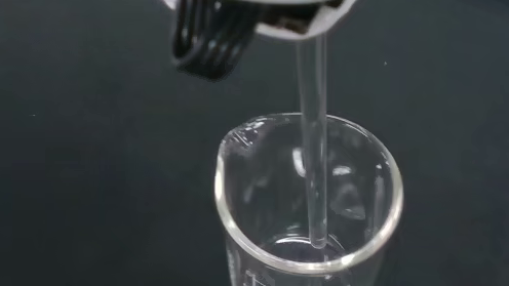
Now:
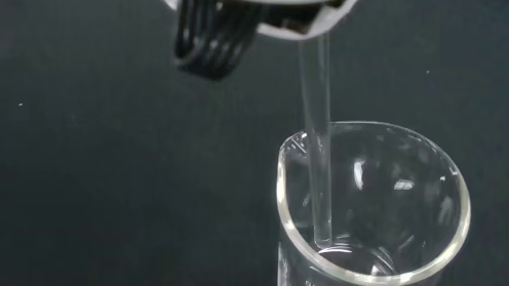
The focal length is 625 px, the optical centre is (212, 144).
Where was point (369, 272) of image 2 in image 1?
[322, 260]
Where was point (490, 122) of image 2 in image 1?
[443, 109]
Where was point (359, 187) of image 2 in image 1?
[301, 175]
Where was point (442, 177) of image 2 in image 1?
[377, 164]
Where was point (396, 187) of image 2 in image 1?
[334, 173]
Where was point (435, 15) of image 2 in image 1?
[392, 5]
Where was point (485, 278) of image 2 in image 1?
[436, 262]
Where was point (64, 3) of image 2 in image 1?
[25, 3]
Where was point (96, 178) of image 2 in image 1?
[56, 176]
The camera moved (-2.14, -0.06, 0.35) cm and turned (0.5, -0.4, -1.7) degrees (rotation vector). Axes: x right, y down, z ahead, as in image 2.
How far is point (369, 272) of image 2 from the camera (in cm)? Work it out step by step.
In image 1: (322, 260)
Lens distortion: small
With the camera's turn undone = (322, 260) rotated by (-0.5, 0.4, 1.7) degrees = (323, 269)
Shift in x = 323 − 369 = -46 px
Pixels from centre = 323 − 212 = 111 px
Depth = (focal length × move right − pixels from centre × move ahead) / shift = (625 × (-2.14) − 111 × 0.35) / (-46) = (-1337.5 − 38.85) / (-46) = -1376.35 / (-46) = 29.9 cm
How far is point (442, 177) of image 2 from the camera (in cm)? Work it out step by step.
In image 1: (377, 164)
Lens distortion: small
With the camera's turn undone = (377, 164) rotated by (-0.5, 0.4, 1.7) degrees = (381, 174)
Shift in x = 381 − 442 = -61 px
Pixels from centre = 381 − 212 = 169 px
Depth = (focal length × move right − pixels from centre × move ahead) / shift = (625 × (-2.14) − 169 × 0.35) / (-61) = (-1337.5 − 59.15) / (-61) = -1396.65 / (-61) = 22.9 cm
